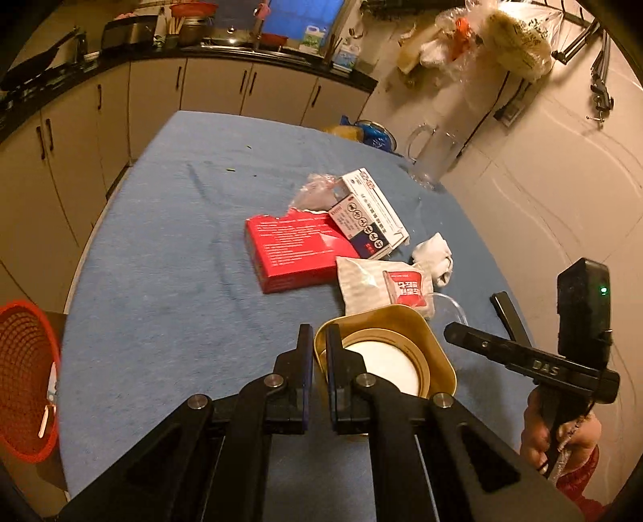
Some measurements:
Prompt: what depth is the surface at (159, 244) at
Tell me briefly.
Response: Looks like 20 centimeters.

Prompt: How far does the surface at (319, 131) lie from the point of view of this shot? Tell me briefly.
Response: About 51 centimeters.

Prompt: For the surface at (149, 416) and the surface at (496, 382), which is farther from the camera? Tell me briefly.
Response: Probably the surface at (496, 382).

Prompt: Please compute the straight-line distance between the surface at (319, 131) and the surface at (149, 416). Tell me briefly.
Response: Close to 59 centimeters.

